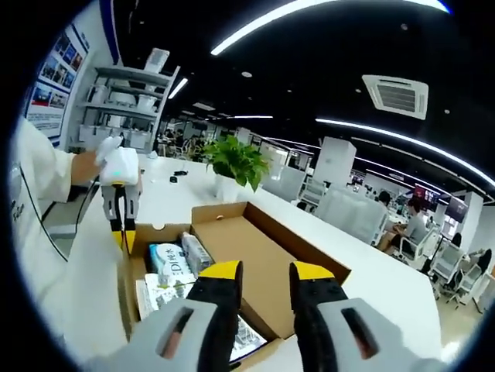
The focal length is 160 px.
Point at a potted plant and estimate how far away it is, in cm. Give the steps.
Pixel: (237, 164)
Endpoints: (225, 139), (245, 185)
Size in the image = √((245 − 225)² + (185 − 139)²) = 50 px
True size ≈ 25.0 cm
Depth = focal length × true size ÷ size in the image = 160 × 25.0 ÷ 50 = 80.0 cm
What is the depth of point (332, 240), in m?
0.709
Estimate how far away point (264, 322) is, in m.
0.151
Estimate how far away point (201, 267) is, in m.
0.230
